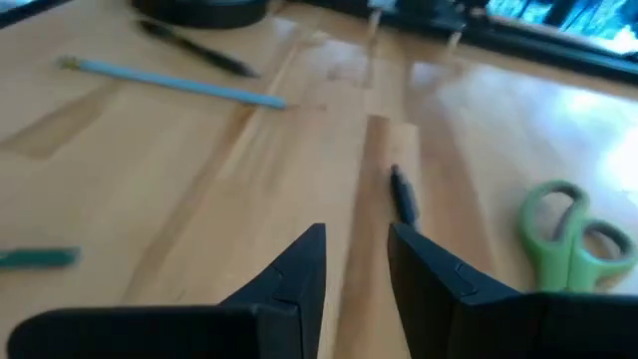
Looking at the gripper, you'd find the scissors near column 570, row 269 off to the right in this shot.
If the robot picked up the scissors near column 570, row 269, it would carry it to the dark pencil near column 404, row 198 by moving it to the left in the frame.
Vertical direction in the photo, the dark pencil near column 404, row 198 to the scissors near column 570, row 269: down.
